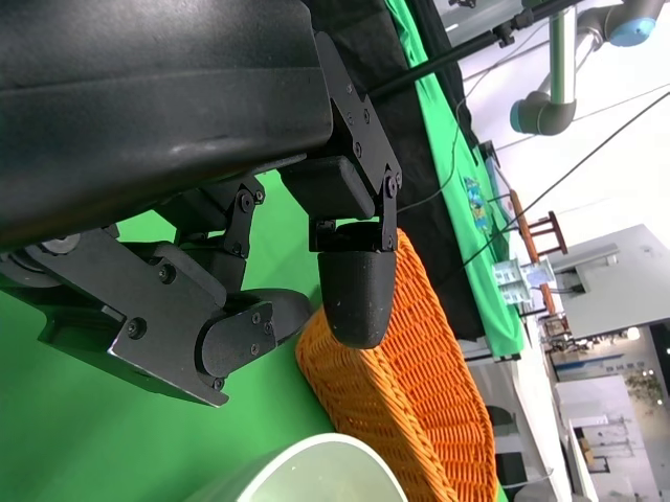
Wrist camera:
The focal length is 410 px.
Q1. How much distance separates the camera from the spot at pixel (505, 265)? Answer in a sentence.
A1. The spot at pixel (505, 265) appears at a camera distance of 94.8 cm.

Q2. Where along the depth axis is the spot at pixel (333, 419), counting from the camera? Answer in a sentence.
A2. The spot at pixel (333, 419) is at a depth of 35.6 cm.

Q3. Distance of the spot at pixel (436, 156) from the lens? Answer in a sentence.
A3. Measured from the camera, the spot at pixel (436, 156) is 84.2 cm away.

Q4. Let me check the distance from the spot at pixel (648, 413) to the spot at pixel (487, 31). Answer in a sentence.
A4. The distance from the spot at pixel (648, 413) to the spot at pixel (487, 31) is 639.5 cm.

